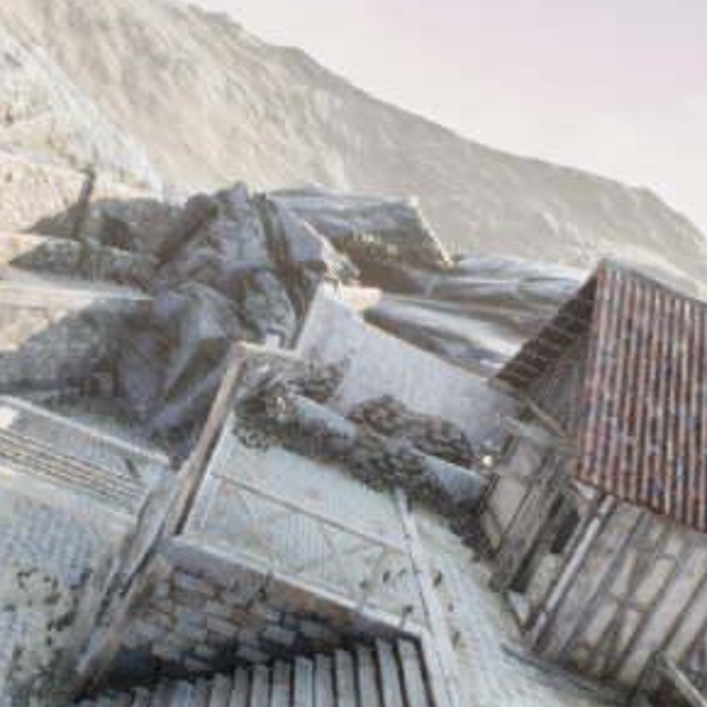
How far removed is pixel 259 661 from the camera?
1131 centimetres

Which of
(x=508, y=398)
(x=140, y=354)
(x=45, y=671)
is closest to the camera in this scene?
(x=45, y=671)

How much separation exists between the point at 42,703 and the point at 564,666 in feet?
26.3

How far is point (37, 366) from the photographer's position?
21.8 m

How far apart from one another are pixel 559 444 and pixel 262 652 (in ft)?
20.0

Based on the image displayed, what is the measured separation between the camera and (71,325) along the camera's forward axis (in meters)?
22.4

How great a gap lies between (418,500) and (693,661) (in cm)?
662

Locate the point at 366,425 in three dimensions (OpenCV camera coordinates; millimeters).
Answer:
(235, 1732, 18046)

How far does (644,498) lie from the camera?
11.6 m

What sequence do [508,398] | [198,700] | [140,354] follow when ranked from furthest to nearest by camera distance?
[140,354]
[508,398]
[198,700]

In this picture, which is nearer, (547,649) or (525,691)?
(525,691)

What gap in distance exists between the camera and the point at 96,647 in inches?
484

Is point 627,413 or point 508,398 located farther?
point 508,398

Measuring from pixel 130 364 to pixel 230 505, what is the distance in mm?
12812

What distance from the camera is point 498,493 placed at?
16.6 m

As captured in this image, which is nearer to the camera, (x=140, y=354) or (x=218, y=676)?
(x=218, y=676)

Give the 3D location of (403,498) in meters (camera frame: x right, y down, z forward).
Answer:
(1.02, 3.21, 16.91)

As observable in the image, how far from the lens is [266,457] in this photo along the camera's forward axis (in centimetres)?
1591

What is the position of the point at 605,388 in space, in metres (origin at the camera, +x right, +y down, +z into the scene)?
(3.81, 0.60, 12.37)

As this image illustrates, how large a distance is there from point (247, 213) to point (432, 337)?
797cm

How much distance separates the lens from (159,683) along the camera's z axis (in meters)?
11.3

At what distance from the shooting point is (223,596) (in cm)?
1109

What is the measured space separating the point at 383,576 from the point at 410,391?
19.9ft
